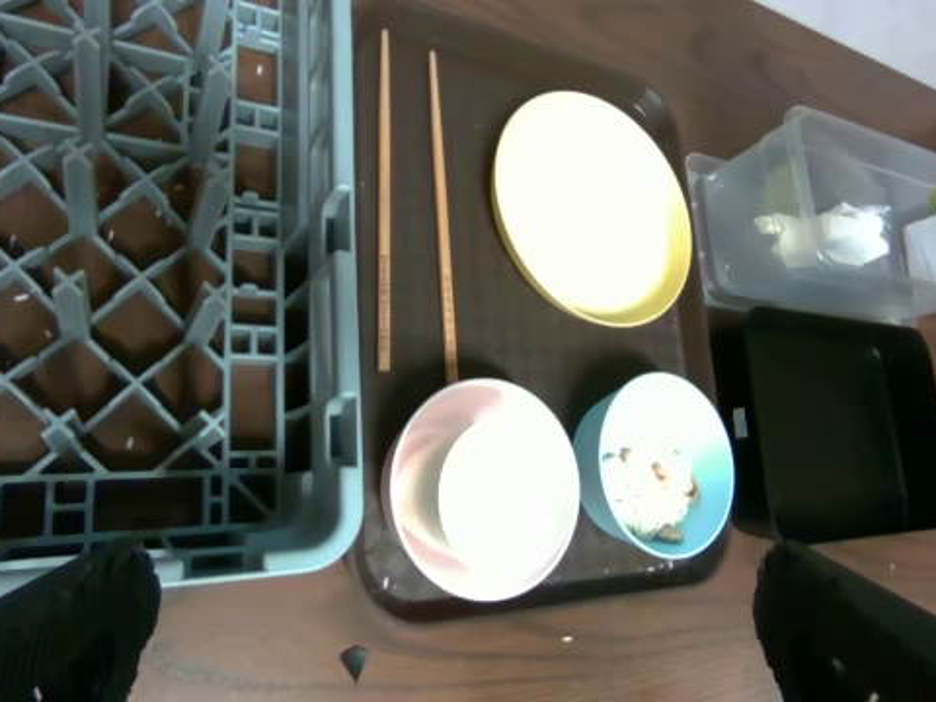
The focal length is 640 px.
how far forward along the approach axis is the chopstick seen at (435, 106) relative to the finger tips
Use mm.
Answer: Close to 400 mm.
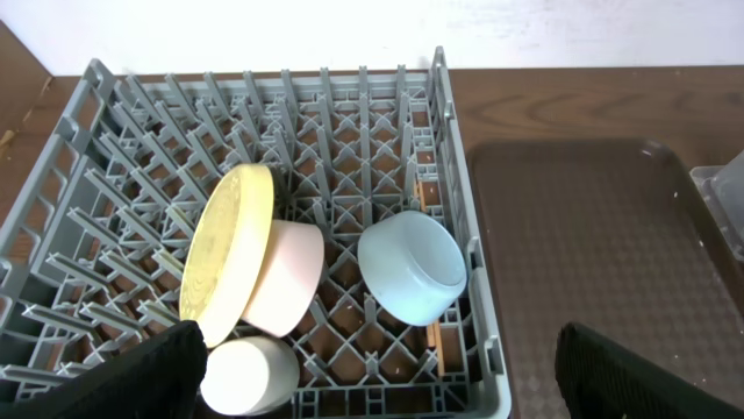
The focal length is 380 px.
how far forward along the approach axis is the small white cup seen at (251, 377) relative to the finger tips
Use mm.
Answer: Close to 147 mm.
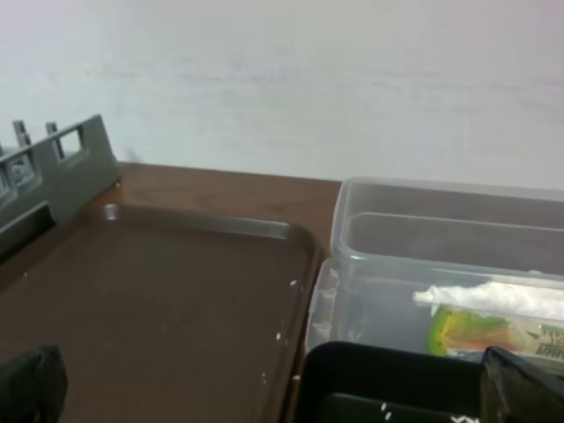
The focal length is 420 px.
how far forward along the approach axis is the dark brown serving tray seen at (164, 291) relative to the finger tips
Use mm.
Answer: Close to 259 mm.
